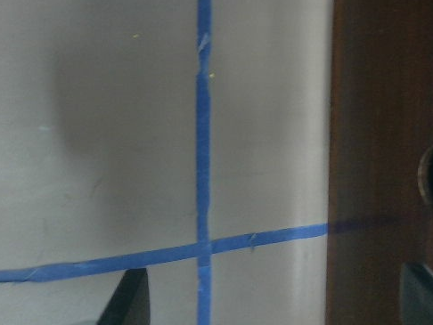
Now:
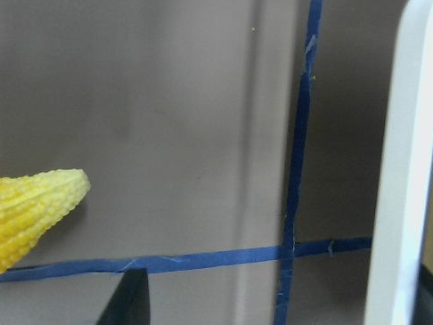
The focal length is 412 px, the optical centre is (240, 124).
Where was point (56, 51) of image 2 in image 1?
out of view
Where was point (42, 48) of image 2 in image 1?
out of view
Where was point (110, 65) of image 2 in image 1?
out of view
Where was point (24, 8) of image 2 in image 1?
out of view
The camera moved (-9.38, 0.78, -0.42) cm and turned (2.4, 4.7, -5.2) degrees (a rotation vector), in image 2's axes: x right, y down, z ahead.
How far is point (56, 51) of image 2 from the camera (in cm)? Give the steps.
Same point in image 1: out of view, so can't triangulate
Depth by eye ≈ 22.0 cm
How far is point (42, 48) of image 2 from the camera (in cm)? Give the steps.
Same point in image 1: out of view, so can't triangulate
Depth by eye ≈ 21.7 cm
